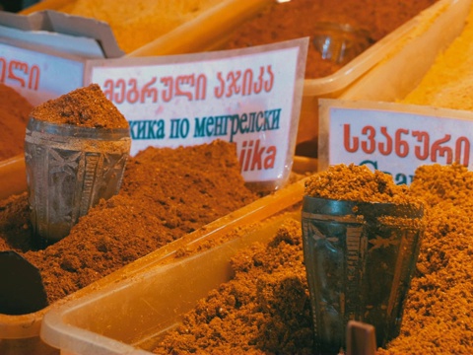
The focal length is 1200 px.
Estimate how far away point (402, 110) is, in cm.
90.1
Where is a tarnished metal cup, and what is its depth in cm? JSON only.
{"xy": [71, 172], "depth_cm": 85.3}
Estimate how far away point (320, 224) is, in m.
0.71
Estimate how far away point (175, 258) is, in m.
0.83
